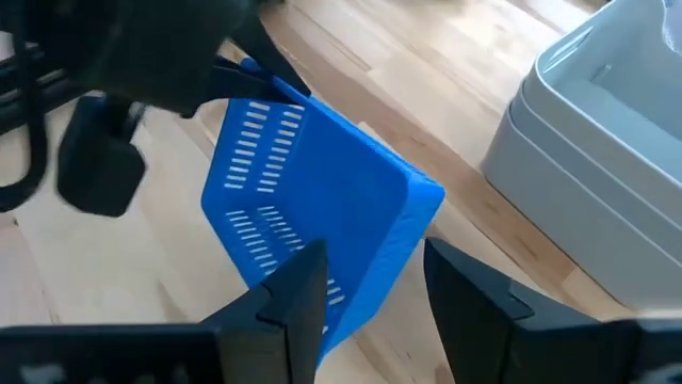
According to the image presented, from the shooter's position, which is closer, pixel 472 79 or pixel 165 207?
pixel 165 207

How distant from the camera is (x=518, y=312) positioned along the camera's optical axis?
6.2 centimetres

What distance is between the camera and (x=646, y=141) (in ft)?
1.052

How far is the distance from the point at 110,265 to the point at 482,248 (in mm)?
326

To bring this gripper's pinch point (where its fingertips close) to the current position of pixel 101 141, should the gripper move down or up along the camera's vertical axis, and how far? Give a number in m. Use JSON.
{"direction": "up", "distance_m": 0.041}

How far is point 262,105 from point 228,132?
2.8 centimetres

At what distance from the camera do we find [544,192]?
10.99 inches

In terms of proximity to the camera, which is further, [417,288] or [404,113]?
[404,113]

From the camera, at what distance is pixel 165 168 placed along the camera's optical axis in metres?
0.343

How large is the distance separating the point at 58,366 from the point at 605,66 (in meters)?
0.441

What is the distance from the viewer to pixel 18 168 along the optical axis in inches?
13.56

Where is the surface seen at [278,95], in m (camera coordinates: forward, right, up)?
(0.198, -0.038, 0.056)

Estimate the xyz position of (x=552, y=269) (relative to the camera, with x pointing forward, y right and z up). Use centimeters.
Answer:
(29.4, 17.8, -6.5)

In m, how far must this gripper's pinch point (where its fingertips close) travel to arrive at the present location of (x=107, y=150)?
0.127

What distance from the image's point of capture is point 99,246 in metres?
0.306

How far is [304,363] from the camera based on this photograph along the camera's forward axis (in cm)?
7.0

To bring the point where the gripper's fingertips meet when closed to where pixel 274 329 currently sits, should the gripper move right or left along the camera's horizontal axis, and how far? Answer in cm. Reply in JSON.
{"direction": "left", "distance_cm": 2.1}

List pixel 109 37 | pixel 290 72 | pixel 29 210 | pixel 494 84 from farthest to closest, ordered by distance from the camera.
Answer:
1. pixel 494 84
2. pixel 29 210
3. pixel 290 72
4. pixel 109 37

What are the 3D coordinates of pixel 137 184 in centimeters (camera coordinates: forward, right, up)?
(16.2, -9.8, 0.4)

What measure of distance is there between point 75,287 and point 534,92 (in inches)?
15.55

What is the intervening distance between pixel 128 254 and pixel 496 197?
33.9 centimetres

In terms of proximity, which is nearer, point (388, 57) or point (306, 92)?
point (306, 92)

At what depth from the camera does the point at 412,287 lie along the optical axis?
288 mm

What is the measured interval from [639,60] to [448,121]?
0.175 meters

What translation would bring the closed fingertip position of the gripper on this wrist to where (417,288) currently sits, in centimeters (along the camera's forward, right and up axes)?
(17.8, 5.0, -6.1)

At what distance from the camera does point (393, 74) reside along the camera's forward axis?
399mm

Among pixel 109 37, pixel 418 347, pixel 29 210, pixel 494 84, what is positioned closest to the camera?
pixel 109 37
